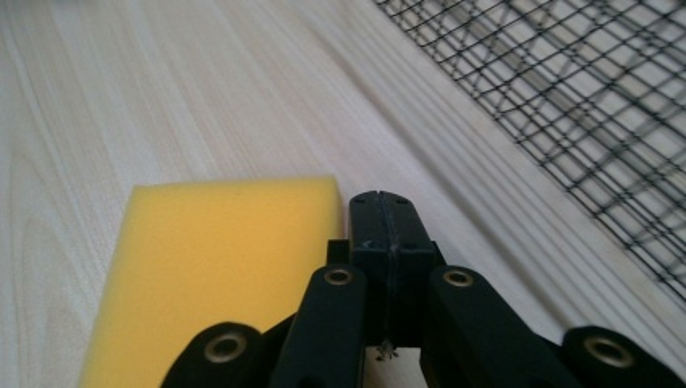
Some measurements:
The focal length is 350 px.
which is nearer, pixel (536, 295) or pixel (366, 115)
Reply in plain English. Of pixel (536, 295) and pixel (366, 115), the camera is closer to pixel (536, 295).
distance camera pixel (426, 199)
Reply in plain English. Along the camera's viewing axis, pixel (426, 199) is 5.4 inches out.
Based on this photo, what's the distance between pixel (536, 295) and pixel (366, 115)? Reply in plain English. Straight-line distance, pixel (536, 295) to pixel (366, 115): 3.8 inches.
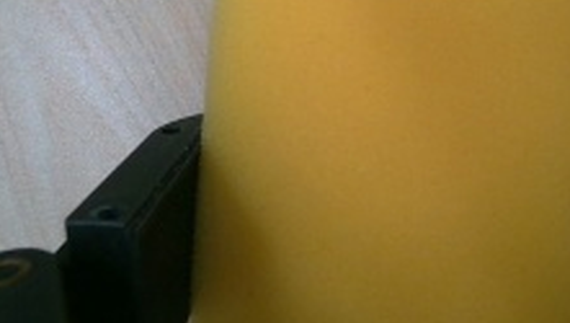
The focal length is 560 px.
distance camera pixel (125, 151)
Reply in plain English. Along the camera's viewing axis, pixel (125, 151) is 4.8 inches out.
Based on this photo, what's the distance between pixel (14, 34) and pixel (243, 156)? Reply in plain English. Straight-line distance, pixel (14, 34) to pixel (243, 156): 2.9 inches.
